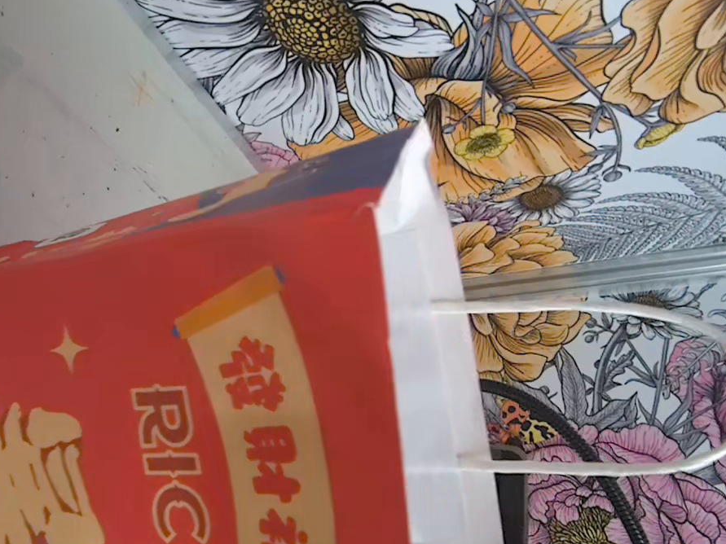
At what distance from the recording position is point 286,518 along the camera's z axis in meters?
0.13

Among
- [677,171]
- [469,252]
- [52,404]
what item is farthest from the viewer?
[469,252]

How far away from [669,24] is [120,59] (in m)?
0.49

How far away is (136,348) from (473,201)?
26.98 inches

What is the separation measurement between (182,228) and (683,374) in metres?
0.88

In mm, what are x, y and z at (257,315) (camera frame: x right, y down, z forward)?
(-26, 10, 128)

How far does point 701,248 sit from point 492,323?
0.31 metres

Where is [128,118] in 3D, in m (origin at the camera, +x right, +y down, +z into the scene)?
(-0.198, -0.120, 0.442)

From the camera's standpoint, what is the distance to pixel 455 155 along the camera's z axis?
69.6cm

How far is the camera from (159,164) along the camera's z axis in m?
0.47

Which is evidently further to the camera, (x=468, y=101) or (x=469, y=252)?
(x=469, y=252)

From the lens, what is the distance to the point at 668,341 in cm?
87.4

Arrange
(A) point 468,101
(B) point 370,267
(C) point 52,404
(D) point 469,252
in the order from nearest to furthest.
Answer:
(B) point 370,267 → (C) point 52,404 → (A) point 468,101 → (D) point 469,252

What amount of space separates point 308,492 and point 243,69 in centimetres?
52.2

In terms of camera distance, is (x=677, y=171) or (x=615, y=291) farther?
(x=615, y=291)

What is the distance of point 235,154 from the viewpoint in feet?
1.98

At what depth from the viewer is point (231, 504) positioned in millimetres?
134

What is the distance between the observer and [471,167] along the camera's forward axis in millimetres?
717

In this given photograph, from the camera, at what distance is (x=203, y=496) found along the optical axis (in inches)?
5.37

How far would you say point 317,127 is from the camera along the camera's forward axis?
64.9 centimetres

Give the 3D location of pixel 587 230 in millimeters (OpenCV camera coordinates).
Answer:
(312, -52, 845)

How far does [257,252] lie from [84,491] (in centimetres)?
8.5

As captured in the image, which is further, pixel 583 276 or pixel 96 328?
pixel 583 276
